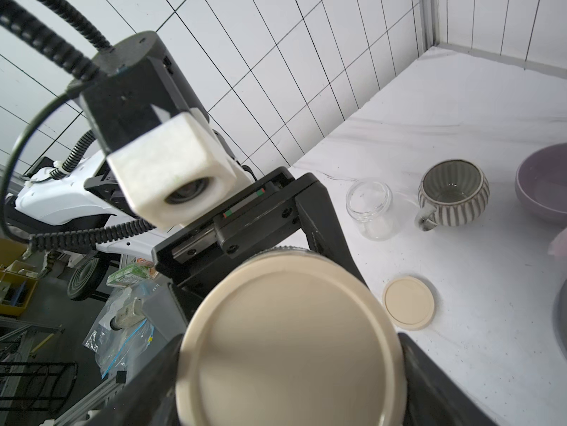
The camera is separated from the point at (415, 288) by 15.6 inches.
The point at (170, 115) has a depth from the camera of 3.1 inches.
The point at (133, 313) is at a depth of 28.9 inches.
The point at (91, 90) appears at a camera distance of 3.2 inches.
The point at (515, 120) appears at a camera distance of 18.0 inches.
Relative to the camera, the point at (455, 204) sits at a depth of 14.5 inches.
